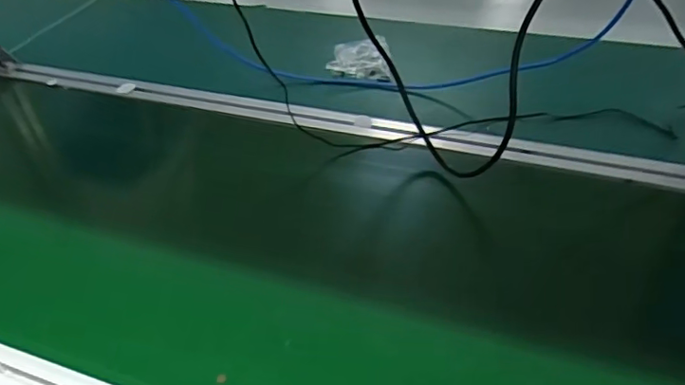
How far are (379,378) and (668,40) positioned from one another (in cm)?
46.7

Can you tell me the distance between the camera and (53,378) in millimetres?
520

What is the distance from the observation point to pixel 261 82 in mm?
860

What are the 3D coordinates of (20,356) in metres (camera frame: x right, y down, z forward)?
(-0.311, 0.158, 0.545)

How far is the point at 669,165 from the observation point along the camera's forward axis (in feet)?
2.23

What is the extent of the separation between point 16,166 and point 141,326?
67.5cm

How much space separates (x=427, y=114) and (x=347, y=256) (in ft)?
0.77

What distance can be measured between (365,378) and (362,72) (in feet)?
1.70

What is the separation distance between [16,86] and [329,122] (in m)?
0.65

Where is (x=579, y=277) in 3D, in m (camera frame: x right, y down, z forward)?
(0.290, 0.104, 0.691)

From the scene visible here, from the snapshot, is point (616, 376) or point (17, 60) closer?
point (616, 376)

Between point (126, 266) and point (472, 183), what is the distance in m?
0.46

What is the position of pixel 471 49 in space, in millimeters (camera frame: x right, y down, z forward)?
(191, -213, 840)

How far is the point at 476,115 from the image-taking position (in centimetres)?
75.8

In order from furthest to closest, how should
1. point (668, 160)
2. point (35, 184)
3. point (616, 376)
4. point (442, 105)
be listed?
point (35, 184) → point (442, 105) → point (668, 160) → point (616, 376)

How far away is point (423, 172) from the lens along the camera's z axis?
0.71m

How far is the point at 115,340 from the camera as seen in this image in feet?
1.86

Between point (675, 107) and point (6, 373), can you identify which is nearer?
point (6, 373)

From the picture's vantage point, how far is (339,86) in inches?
32.96

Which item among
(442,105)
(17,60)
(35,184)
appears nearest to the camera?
(442,105)

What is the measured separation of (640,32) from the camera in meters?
0.61

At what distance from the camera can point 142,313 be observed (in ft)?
2.00
